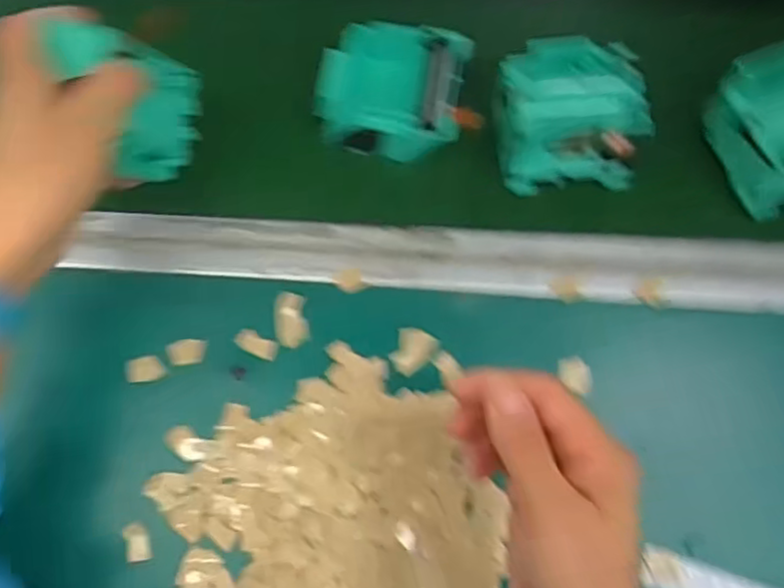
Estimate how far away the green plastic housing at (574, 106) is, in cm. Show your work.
Endpoints: (533, 39), (533, 195)
Real size ≈ 9.5 cm
Size in the image = 195 - 39 = 156 px
Focal length ≈ 670 px
Distance from the camera = focal length × real size / size in the image = 670 × 9.5 / 156 = 40.8 cm
